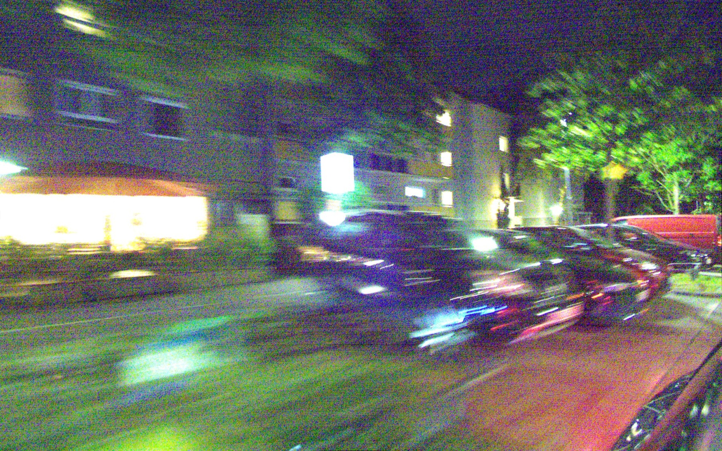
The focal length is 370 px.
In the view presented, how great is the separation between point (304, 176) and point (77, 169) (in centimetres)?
1150

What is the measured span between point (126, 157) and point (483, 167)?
71.3 ft

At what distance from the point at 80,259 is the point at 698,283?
43.4 feet

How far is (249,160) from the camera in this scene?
15.3 m

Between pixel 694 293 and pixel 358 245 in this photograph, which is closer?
pixel 358 245

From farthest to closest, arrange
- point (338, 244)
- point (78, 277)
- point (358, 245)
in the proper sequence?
point (78, 277) → point (338, 244) → point (358, 245)

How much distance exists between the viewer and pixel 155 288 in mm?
8358

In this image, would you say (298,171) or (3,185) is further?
(298,171)

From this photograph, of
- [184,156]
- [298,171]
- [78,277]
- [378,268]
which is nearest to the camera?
[378,268]

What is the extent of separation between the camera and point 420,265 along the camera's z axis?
4.47m

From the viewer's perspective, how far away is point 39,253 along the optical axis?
24.0ft

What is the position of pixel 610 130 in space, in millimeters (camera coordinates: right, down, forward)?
(7045, -2423, 10338)

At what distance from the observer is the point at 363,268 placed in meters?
5.36

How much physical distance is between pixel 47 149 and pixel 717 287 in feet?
57.4

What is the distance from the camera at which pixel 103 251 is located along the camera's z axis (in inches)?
303

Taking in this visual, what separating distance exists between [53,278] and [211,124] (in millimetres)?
7311

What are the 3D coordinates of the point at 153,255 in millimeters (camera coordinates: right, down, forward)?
(-4434, 720, 8182)

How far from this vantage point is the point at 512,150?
1149 inches

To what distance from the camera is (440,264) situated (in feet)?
14.2

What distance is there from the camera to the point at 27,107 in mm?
10808

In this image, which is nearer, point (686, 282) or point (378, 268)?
point (378, 268)

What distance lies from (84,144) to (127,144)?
1154 mm

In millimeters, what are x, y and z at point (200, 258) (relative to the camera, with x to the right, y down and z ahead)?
(-3758, 860, 9034)
